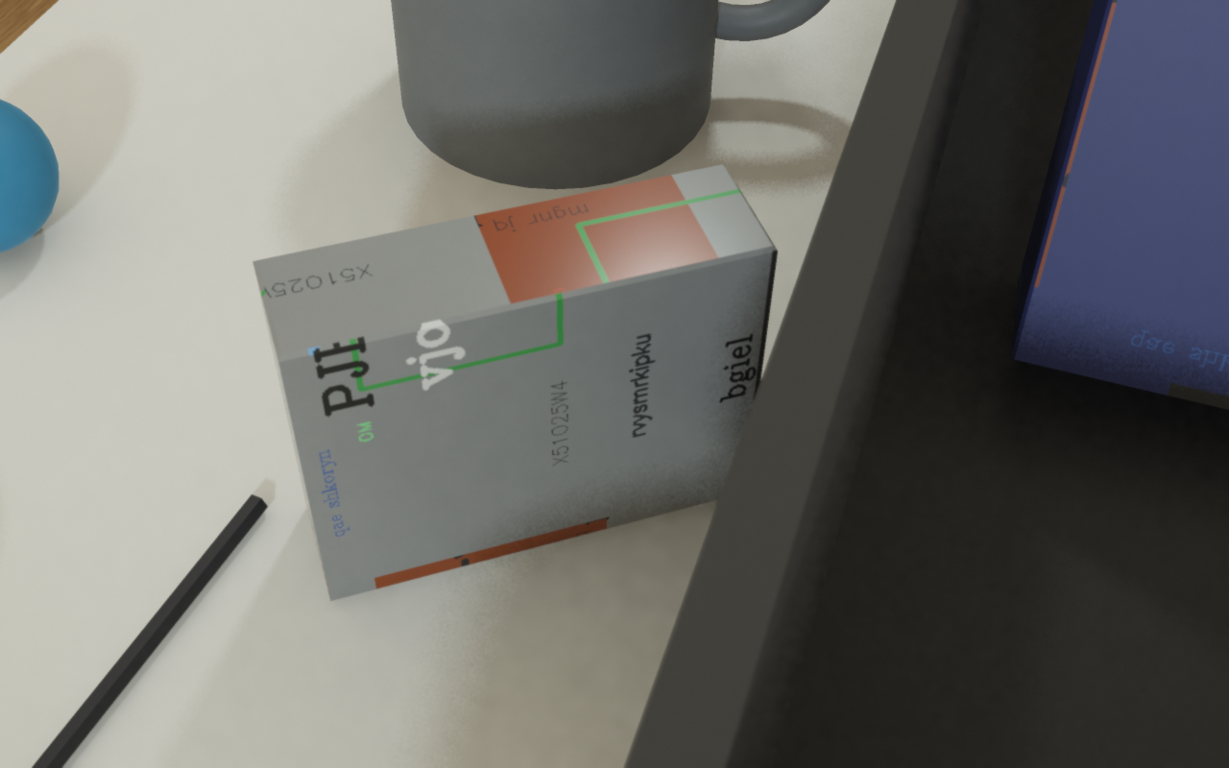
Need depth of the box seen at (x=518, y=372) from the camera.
27.3 centimeters
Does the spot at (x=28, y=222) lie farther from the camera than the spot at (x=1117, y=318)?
yes
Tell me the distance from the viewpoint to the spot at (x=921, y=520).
31.8 centimeters
